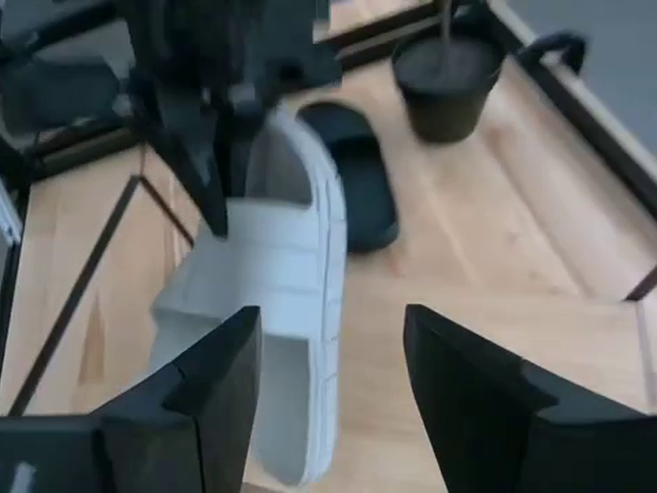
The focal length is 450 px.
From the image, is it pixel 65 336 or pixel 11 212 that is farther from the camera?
pixel 11 212

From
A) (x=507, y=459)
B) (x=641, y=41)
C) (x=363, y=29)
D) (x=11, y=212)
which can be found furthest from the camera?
(x=641, y=41)

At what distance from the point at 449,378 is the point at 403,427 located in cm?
29.6

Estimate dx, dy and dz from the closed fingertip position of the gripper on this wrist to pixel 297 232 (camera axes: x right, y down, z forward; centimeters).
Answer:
(-2.1, -2.7, 15.6)

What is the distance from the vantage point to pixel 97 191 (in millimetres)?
623

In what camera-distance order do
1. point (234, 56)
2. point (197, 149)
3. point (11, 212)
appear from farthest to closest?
1. point (11, 212)
2. point (197, 149)
3. point (234, 56)

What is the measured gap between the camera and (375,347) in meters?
0.389

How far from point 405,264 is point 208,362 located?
1.376 ft

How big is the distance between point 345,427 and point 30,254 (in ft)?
1.642

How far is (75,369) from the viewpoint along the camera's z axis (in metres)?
0.477

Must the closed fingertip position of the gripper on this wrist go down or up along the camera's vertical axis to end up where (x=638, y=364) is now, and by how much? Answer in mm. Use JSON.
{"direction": "down", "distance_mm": 71}

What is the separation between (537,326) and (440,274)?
0.113m

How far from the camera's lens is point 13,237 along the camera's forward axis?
60.0cm

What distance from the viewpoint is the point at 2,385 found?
1.581 feet

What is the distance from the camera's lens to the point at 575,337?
0.368 m

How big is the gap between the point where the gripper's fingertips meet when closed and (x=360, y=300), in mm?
308

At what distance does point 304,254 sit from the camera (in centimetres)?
26.4

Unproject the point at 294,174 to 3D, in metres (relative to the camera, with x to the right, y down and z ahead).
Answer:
(-0.021, -0.044, 0.273)

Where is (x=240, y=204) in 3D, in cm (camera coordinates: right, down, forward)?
(-5.5, -2.6, 27.0)

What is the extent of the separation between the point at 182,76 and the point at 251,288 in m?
0.127

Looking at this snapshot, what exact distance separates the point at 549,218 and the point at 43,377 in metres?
0.584

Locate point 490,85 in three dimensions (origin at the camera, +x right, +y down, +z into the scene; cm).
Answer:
(17.1, -17.1, 48.3)

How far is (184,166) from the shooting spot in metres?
0.240

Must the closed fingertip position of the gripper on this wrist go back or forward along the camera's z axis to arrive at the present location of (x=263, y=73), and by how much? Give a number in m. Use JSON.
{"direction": "forward", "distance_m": 0.115}

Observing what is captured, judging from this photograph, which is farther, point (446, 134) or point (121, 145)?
point (121, 145)

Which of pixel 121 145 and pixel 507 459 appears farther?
pixel 121 145

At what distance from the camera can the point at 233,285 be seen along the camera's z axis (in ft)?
0.914
